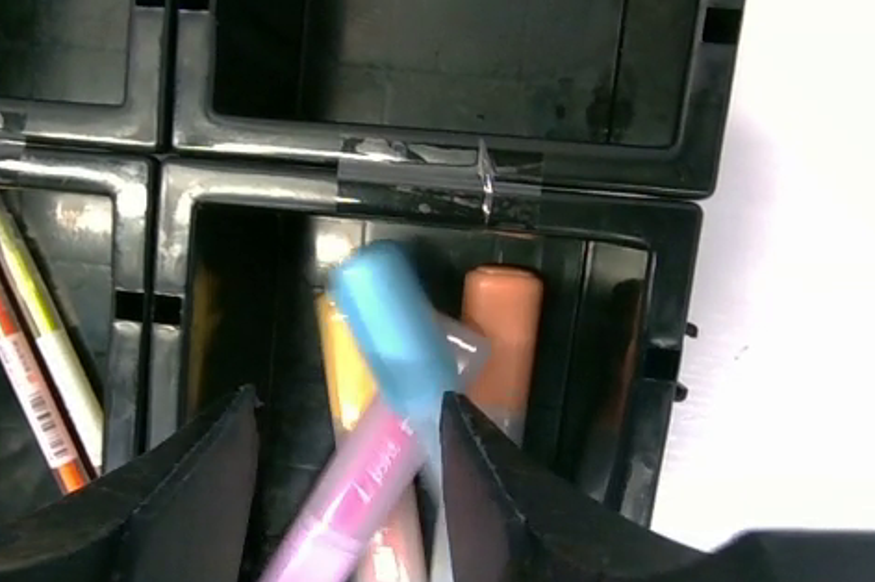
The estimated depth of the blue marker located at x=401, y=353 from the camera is 0.196 metres.
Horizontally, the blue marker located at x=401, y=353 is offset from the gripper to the right.
